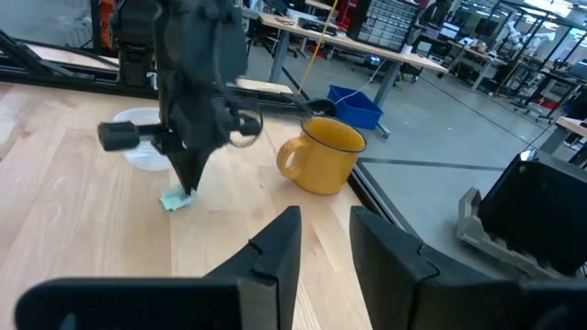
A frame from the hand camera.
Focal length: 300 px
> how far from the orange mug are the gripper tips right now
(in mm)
355 mm
